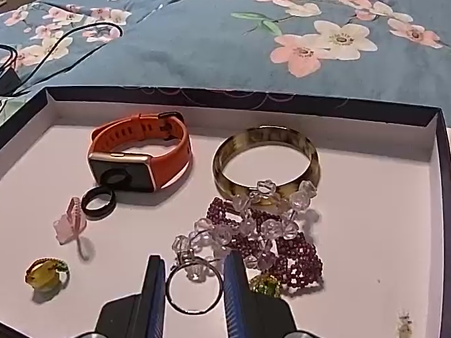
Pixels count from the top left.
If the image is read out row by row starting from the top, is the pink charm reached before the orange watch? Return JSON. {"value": "no"}
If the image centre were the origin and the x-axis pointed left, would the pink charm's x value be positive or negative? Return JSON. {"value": "positive"}
